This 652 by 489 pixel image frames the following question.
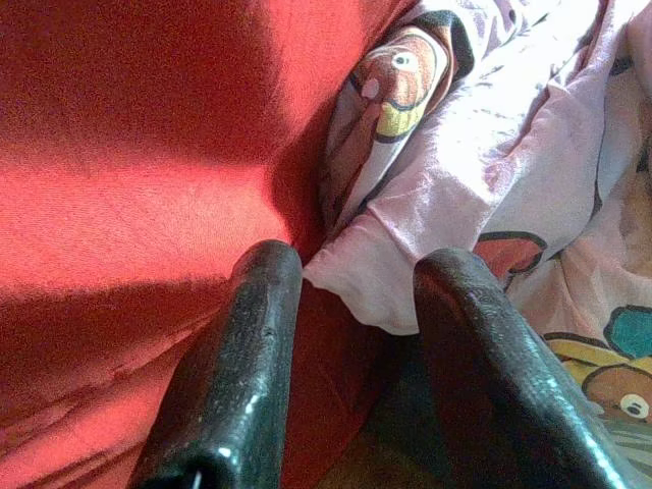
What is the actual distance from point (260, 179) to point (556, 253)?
17.3 centimetres

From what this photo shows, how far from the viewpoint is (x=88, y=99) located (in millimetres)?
84

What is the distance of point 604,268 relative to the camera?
8.39 inches

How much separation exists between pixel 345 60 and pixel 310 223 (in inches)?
3.30

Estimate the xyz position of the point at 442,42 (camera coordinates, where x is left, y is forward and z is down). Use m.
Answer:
(-0.056, 0.197, -0.099)

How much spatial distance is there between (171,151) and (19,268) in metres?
0.05

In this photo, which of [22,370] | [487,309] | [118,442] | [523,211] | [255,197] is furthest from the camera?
[523,211]

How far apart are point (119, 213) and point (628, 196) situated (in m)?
0.25

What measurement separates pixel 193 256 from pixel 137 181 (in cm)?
3.3

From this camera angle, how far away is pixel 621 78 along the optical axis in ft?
0.81

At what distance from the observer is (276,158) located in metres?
0.17

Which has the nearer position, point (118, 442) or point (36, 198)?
point (36, 198)

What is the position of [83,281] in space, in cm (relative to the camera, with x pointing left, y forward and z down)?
(6.0, 9.9, 0.9)

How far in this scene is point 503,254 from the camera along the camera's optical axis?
219mm

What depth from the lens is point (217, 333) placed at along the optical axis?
0.214 ft

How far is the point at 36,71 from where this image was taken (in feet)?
0.24

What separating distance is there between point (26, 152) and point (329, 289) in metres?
0.16

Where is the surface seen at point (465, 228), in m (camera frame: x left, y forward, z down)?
(-0.070, 0.206, -0.008)

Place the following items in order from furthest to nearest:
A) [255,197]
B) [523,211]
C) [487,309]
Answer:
[523,211]
[255,197]
[487,309]

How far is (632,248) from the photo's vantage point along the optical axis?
0.689 feet

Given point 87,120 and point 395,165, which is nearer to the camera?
point 87,120

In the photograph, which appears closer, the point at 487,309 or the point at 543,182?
the point at 487,309

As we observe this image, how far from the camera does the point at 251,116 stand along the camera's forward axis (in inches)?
5.01
